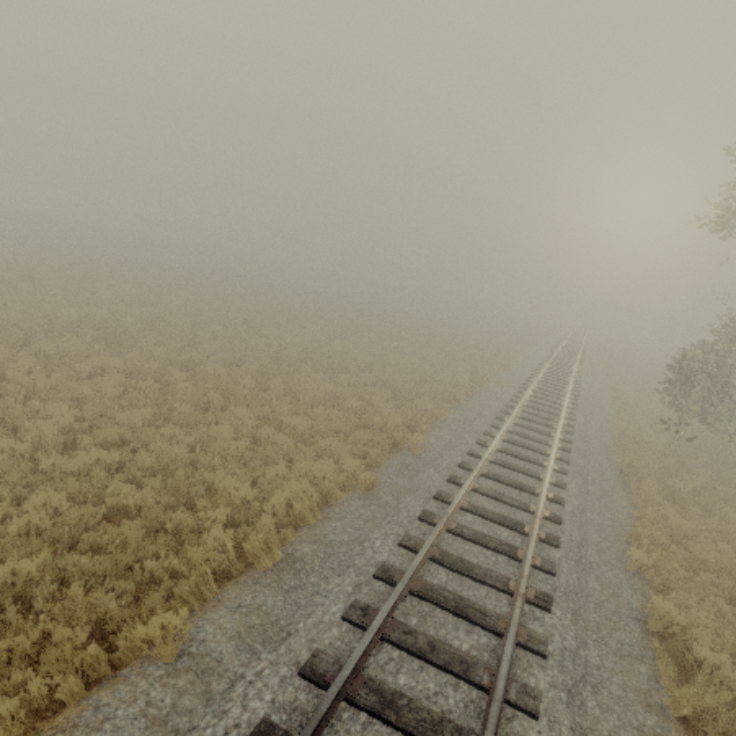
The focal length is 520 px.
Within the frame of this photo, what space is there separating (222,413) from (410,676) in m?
9.24

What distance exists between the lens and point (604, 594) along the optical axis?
8939 millimetres

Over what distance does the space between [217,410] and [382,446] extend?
4.48 metres

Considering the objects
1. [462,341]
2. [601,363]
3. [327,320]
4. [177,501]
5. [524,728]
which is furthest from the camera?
[601,363]

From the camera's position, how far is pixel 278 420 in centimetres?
1357

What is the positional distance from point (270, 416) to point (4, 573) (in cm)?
749

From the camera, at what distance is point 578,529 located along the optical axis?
10.9 metres

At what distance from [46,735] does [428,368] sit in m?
20.6

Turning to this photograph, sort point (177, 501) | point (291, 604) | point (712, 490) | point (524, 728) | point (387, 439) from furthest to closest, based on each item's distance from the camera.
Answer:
point (712, 490), point (387, 439), point (177, 501), point (291, 604), point (524, 728)

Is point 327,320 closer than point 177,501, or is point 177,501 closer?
point 177,501

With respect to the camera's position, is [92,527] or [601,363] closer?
[92,527]

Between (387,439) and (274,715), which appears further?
(387,439)

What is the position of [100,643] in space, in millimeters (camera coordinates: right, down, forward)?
(-3239, 3342, 6336)

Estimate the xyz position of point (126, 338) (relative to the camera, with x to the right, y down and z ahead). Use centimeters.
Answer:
(-838, -102, 1807)

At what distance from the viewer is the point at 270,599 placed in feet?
22.9

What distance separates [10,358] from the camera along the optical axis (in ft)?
45.9

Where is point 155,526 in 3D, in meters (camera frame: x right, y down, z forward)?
(-3.49, 2.61, 8.61)

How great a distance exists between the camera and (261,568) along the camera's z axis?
758cm

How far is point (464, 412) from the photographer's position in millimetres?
18121

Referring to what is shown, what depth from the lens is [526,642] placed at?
7.00 meters

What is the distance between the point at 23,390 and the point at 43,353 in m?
2.80
